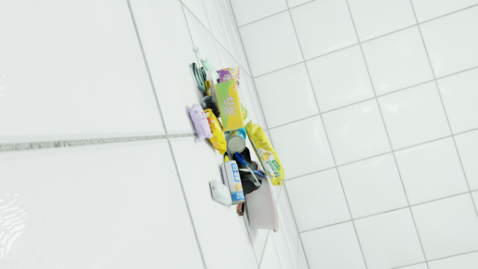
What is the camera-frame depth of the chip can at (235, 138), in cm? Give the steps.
Edges: (240, 128), (240, 153)
Real size parallel to the image plane ≈ 9.7 cm
Apparent size = 153 − 128 = 25 px
Focal length ≈ 340 px
Distance = focal length × real size ÷ apparent size = 340 × 9.7 ÷ 25 = 131.9 cm
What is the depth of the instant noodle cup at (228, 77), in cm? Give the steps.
Edges: (216, 72), (239, 72)
Real size parallel to the image plane ≈ 9.9 cm
Apparent size = 239 − 216 = 23 px
Distance = focal length × real size ÷ apparent size = 340 × 9.9 ÷ 23 = 146.3 cm
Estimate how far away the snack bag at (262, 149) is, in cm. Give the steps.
Edges: (250, 121), (281, 185)
Real size parallel to the image plane ≈ 27.4 cm
Apparent size = √((281 − 250)² + (185 − 121)²) = 71 px
Distance = focal length × real size ÷ apparent size = 340 × 27.4 ÷ 71 = 131.2 cm
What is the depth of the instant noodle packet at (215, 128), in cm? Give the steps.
Edges: (209, 108), (221, 154)
Real size parallel to the image plane ≈ 14.8 cm
Apparent size = √((221 − 209)² + (154 − 108)²) = 48 px
Distance = focal length × real size ÷ apparent size = 340 × 14.8 ÷ 48 = 104.8 cm
